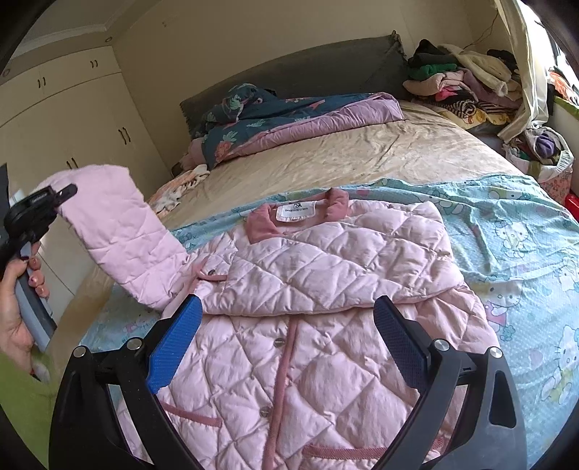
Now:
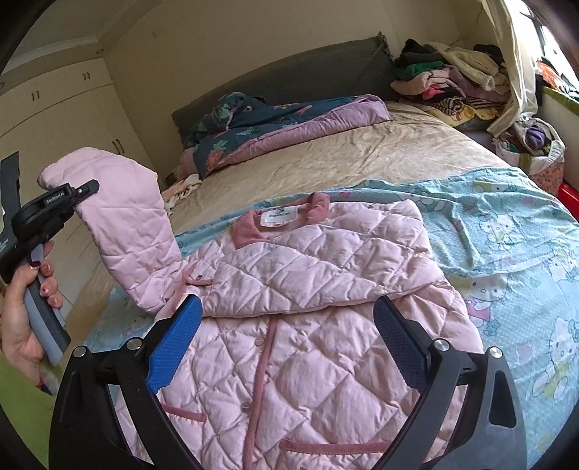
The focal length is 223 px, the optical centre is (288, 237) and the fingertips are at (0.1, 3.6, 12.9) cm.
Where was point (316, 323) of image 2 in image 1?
[340, 325]
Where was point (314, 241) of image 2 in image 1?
[336, 239]
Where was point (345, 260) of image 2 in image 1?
[369, 260]
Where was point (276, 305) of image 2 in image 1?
[298, 305]
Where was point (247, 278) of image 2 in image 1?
[266, 276]
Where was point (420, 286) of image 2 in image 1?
[443, 290]
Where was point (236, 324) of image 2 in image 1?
[253, 323]
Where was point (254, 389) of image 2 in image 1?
[275, 393]
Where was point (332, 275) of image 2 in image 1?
[356, 275]
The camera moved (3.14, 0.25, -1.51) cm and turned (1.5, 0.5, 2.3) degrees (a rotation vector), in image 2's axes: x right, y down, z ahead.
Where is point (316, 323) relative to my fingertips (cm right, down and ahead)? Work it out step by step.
In image 1: (340, 325)
Lens distortion: too large to triangulate
Depth ≈ 27.3 cm
Right of the camera ≈ 3.7 cm
Down from the camera ≈ 11.3 cm
Offset = (right, down, depth) − fingertips = (3.7, 11.3, 27.3) − (0.1, 3.6, 12.9) = (3.6, 7.7, 14.4) cm
Is that point where the fingertips would close? no
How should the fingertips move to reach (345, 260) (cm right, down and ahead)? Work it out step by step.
In image 1: (369, 260)
Lens distortion: too large to triangulate
Depth ≈ 31.4 cm
Right of the camera ≈ 8.3 cm
Down from the camera ≈ 3.3 cm
Offset = (right, down, depth) − fingertips = (8.3, 3.3, 31.4) − (0.1, 3.6, 12.9) = (8.2, -0.3, 18.5) cm
Is that point where the fingertips would close? no
